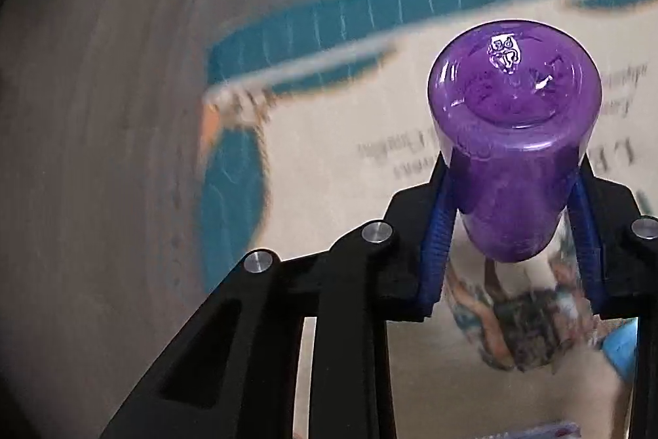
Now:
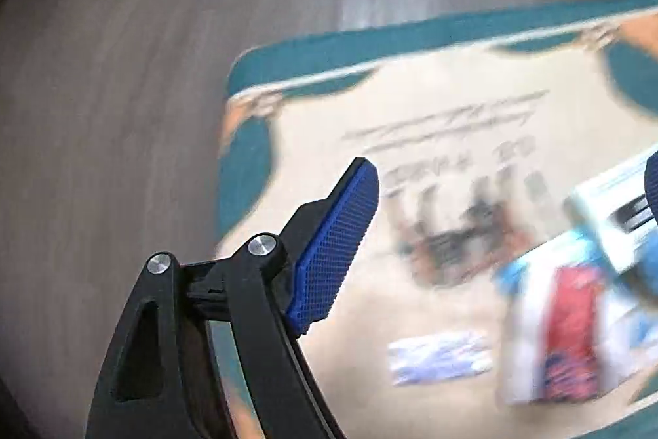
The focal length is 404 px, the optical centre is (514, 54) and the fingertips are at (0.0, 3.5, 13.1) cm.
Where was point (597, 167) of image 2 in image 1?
out of view
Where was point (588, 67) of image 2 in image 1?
out of view
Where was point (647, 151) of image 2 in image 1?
out of view
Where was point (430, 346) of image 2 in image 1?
out of view
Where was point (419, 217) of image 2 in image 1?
[485, 270]
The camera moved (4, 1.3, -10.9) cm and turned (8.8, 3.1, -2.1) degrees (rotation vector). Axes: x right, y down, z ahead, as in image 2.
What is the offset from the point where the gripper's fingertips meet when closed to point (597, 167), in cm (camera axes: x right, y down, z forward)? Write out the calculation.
In image 1: out of view, so can't triangulate
Depth by eye ≈ 30.2 cm
Right of the camera ≈ 6.4 cm
Down from the camera ≈ 8.8 cm
From the fingertips = (right, down, depth) - fingertips = (6.4, 8.8, 30.2) - (0.0, 3.5, 13.1) = (6.4, 5.3, 17.1) cm
If I closed now, would that point be between the fingertips? no
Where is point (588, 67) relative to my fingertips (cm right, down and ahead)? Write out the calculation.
In image 1: out of view, so can't triangulate
Depth by eye ≈ 36.3 cm
Right of the camera = (x - centre x) · depth / focal length = (588 - 514) · 36.3 / 404 = 6.6 cm
Down from the camera = (y - centre y) · depth / focal length = (67 - 54) · 36.3 / 404 = 1.2 cm
From the fingertips = (right, down, depth) - fingertips = (6.6, 1.2, 36.3) - (0.0, 3.5, 13.1) = (6.6, -2.3, 23.2) cm
If I closed now, would that point be between the fingertips? no
